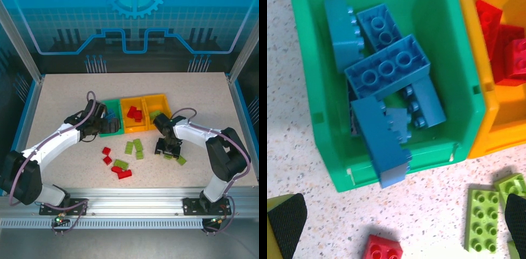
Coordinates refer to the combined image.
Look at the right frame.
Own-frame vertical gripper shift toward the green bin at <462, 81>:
Up.
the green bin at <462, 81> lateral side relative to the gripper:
Right.
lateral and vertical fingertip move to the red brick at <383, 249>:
2.0 cm left, then 10.7 cm down.
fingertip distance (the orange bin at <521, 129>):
15.8 cm.
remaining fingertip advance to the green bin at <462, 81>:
9.3 cm.
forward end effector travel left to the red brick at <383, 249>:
4.9 cm.
